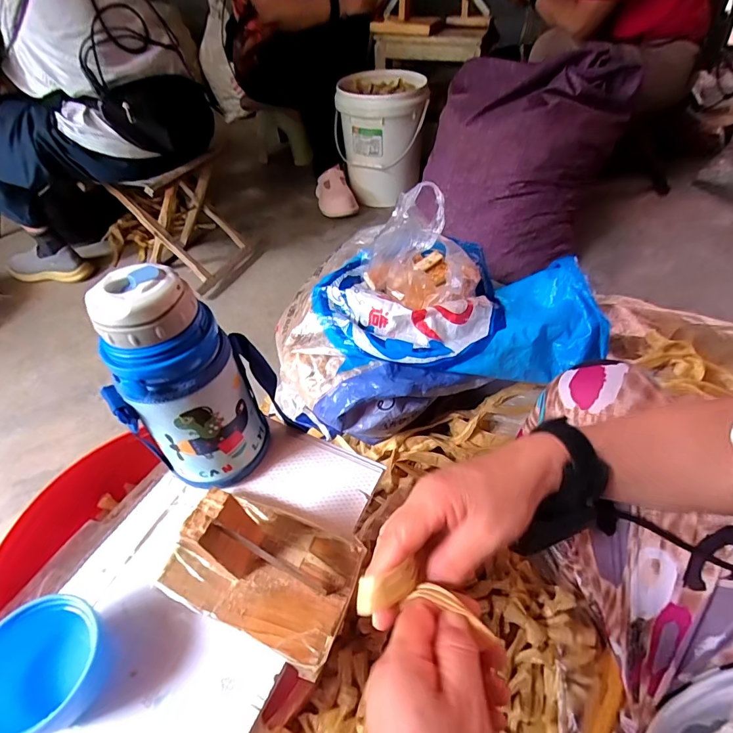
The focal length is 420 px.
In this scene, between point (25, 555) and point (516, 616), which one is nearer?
point (25, 555)

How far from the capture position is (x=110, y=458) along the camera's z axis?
1.542ft

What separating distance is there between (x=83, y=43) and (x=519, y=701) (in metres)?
1.279

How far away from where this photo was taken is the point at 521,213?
1.064m

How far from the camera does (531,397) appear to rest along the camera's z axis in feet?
2.507

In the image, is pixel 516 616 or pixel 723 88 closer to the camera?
pixel 516 616

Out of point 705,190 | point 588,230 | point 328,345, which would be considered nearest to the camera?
point 328,345

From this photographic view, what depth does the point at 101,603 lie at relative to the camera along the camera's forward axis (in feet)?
1.080

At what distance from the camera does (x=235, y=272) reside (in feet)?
4.063

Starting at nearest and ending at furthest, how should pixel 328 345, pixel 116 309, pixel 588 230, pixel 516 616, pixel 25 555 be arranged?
pixel 116 309, pixel 25 555, pixel 516 616, pixel 328 345, pixel 588 230

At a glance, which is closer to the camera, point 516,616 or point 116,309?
point 116,309

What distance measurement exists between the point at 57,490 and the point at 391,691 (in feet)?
1.314

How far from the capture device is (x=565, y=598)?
0.477m

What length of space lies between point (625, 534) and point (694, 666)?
4.05 inches

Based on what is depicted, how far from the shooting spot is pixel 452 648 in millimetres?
215

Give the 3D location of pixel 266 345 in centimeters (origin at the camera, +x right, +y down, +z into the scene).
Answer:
(-24.6, -5.2, 104.0)

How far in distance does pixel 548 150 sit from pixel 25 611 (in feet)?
3.845

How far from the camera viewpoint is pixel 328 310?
0.718m

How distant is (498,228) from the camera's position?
1098 mm

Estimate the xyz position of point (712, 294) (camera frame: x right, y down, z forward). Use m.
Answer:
(0.925, -0.192, 1.132)

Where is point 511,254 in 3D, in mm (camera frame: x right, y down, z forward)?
(371, -285, 1078)

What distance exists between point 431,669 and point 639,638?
0.275m

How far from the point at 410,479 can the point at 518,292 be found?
388mm
